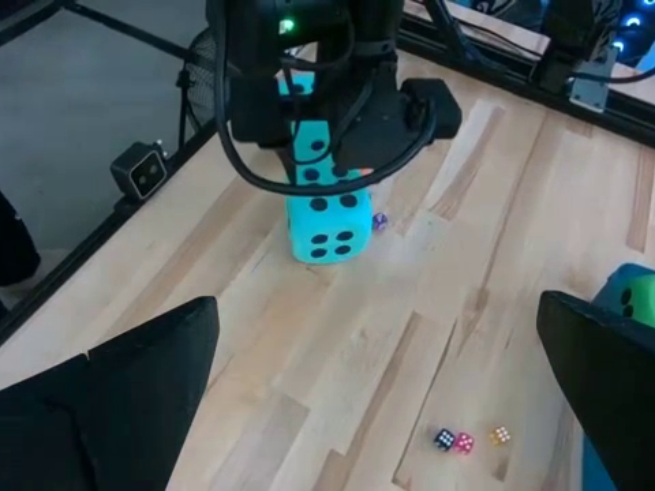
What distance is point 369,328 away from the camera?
1.460 ft

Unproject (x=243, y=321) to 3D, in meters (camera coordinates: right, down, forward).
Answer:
(-0.082, 0.074, 0.441)

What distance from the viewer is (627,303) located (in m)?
0.411

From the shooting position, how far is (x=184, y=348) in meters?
0.089

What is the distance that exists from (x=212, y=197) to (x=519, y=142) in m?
0.418

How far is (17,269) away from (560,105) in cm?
130.4

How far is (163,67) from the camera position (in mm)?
1966

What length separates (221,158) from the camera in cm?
55.0

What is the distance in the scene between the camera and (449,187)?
55.1 centimetres

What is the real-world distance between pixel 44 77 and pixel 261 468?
2077 mm

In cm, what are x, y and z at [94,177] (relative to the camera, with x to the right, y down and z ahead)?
(-82.9, -24.1, 161.2)

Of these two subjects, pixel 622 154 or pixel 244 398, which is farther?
pixel 622 154

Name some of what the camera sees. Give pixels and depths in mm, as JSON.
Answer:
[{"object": "table", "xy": [240, 314], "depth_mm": 444}]

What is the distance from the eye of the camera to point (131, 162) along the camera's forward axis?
1.538ft

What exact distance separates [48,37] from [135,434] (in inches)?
98.27

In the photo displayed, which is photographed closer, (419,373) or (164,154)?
(419,373)

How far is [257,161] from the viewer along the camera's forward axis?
55.3 centimetres

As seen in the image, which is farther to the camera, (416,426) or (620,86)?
(620,86)
